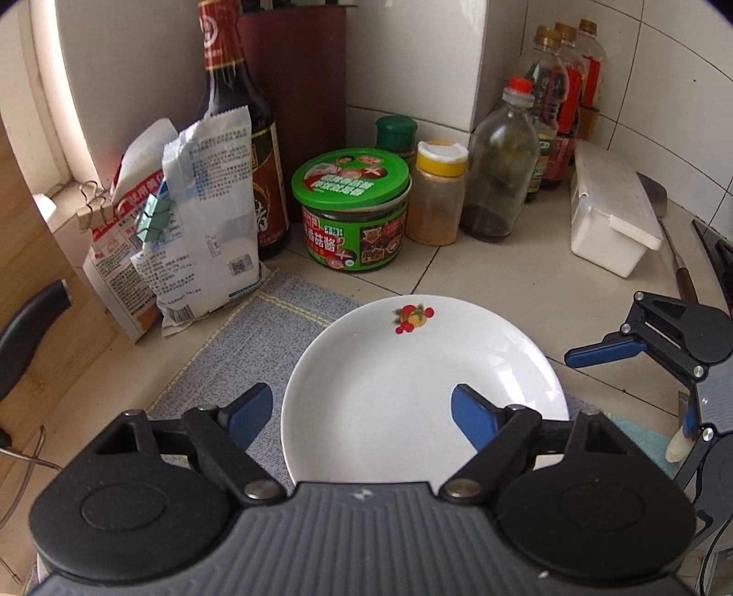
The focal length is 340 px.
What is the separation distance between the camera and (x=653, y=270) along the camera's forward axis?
1.091ft

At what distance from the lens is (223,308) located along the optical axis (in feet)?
0.92

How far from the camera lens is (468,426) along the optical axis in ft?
0.41

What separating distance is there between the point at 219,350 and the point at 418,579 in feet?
0.81

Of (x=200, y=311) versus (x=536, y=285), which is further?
(x=536, y=285)

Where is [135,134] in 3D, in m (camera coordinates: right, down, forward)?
(-0.206, -0.157, 0.229)

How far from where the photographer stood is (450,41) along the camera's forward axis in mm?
236

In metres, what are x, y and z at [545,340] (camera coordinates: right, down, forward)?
(0.157, 0.028, 0.263)

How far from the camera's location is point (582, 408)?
0.22 metres

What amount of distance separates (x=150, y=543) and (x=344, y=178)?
0.28 metres

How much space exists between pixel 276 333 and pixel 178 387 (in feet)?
0.29

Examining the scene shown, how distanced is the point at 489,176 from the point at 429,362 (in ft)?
0.61

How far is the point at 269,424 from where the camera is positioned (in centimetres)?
21.4

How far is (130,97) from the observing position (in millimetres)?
205

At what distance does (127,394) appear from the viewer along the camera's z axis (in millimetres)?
221

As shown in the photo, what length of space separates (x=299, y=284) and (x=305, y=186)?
0.279 feet

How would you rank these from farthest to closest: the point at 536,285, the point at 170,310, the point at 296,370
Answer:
1. the point at 536,285
2. the point at 170,310
3. the point at 296,370

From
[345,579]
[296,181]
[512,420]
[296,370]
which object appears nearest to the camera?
[345,579]

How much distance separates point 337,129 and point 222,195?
0.535ft

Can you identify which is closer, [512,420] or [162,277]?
[512,420]

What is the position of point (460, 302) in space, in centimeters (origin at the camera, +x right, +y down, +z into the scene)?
(7.1, -0.4, 24.2)

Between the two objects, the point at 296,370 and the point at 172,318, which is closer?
the point at 296,370

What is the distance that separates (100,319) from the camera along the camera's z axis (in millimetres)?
184
